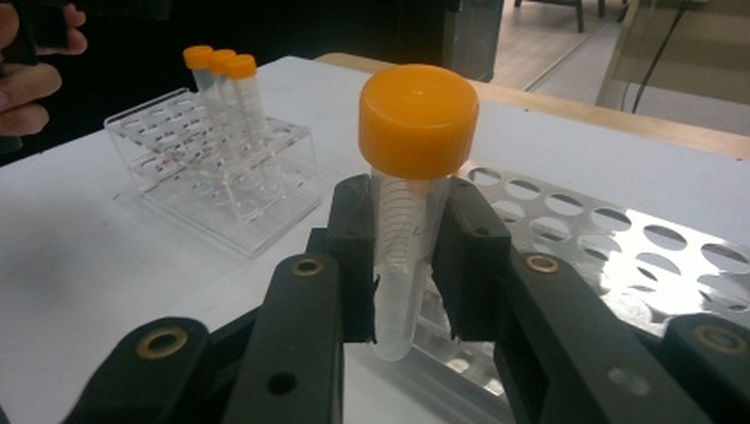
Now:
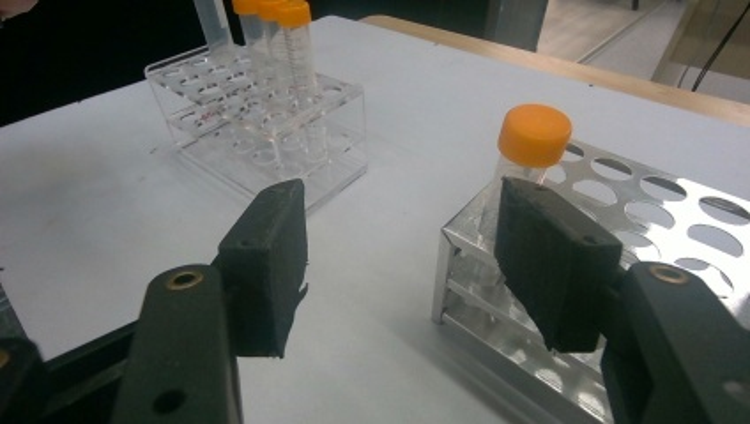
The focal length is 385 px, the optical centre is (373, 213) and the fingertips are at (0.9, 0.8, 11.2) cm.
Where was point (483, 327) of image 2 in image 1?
[429, 343]
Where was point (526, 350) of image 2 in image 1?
[468, 361]
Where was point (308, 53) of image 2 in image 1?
[257, 101]
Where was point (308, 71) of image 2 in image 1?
[258, 116]
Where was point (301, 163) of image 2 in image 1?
[257, 200]
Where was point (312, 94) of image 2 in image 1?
[263, 137]
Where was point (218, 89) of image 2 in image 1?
[175, 136]
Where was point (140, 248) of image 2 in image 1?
[106, 291]
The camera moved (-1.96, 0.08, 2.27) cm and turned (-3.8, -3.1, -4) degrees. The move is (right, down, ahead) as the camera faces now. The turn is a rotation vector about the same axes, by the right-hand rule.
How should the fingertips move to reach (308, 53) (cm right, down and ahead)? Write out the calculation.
Match in image 1: (257, 101)
Lens distortion: small
Corrected for the turn = (257, 101) rotated by (3.8, 3.1, 4) degrees = (286, 67)
Parallax in x = 286 − 308 = -22 px
Pixels from centre = 286 − 373 = -87 px
Depth = (focal length × move right − pixels from centre × move ahead) / parallax = (385 × (-1.96) − (-87) × 2.27) / (-22) = (-754.6 − (-197.49)) / (-22) = -557.11 / (-22) = 25.3 cm
Right of the camera = (x − centre x) × depth / focal length = (308 − 373) × 25.3 / 385 = -4.3 cm
Down from the camera = (y − centre y) × depth / focal length = (53 − 213) × 25.3 / 385 = -10.5 cm
Offset = (right, down, depth) − fingertips = (-4.3, -10.5, 25.3) − (0.9, 0.8, 11.2) = (-5.2, -11.3, 14.1) cm
If I closed now, would that point be between the fingertips? no
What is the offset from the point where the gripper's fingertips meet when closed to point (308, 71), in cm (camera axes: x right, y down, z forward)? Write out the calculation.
Match in image 1: (258, 116)
Lens distortion: small
Corrected for the turn = (258, 116) rotated by (3.8, 3.1, 4) degrees = (286, 83)
Parallax in x = 286 − 308 = -22 px
Pixels from centre = 286 − 373 = -87 px
Depth = (focal length × move right − pixels from centre × move ahead) / parallax = (385 × (-1.96) − (-87) × 2.27) / (-22) = (-754.6 − (-197.49)) / (-22) = -557.11 / (-22) = 25.3 cm
Right of the camera = (x − centre x) × depth / focal length = (308 − 373) × 25.3 / 385 = -4.3 cm
Down from the camera = (y − centre y) × depth / focal length = (71 − 213) × 25.3 / 385 = -9.3 cm
Offset = (right, down, depth) − fingertips = (-4.3, -9.3, 25.3) − (0.9, 0.8, 11.2) = (-5.2, -10.1, 14.1) cm
If I closed now, would that point be between the fingertips? no
